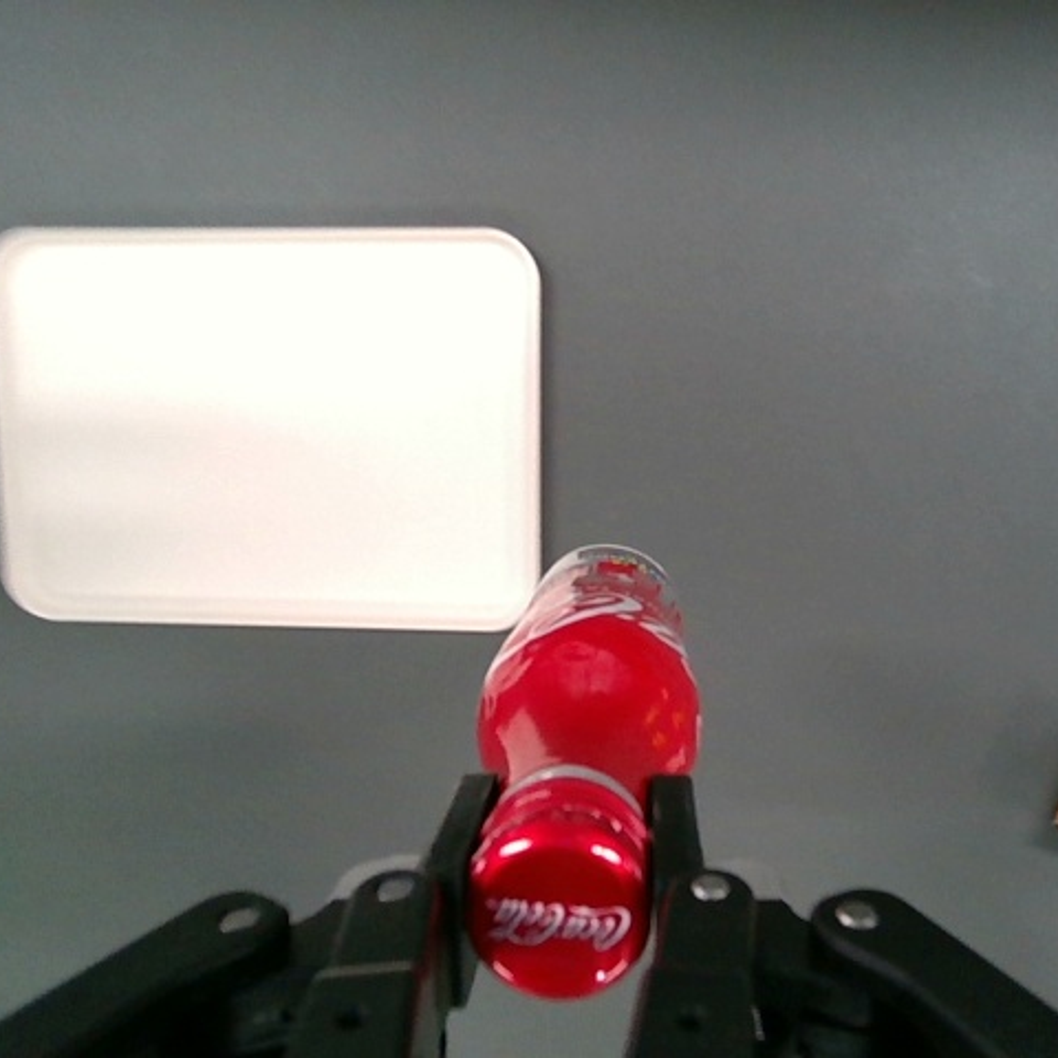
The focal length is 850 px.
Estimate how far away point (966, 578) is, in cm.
56.2
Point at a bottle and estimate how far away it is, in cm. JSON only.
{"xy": [589, 706], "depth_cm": 18.0}
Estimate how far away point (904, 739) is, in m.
0.575
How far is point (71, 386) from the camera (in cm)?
56.4
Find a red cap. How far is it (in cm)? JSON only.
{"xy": [558, 882], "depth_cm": 12.8}
